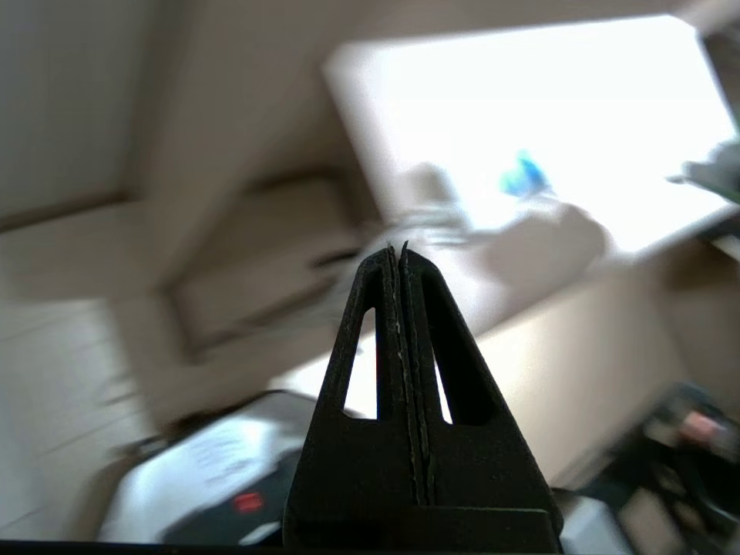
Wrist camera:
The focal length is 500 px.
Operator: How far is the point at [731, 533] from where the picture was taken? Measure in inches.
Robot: Around 18.9 inches.
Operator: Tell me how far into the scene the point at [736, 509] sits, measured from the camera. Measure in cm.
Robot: I'd say 45.8 centimeters.
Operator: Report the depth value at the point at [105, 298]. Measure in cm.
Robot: That's 91.9 centimeters.
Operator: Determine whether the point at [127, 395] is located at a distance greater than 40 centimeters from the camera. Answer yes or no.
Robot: Yes.
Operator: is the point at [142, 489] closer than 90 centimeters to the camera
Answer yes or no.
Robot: Yes.
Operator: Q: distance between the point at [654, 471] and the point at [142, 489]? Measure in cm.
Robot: Close to 61.4 centimeters.
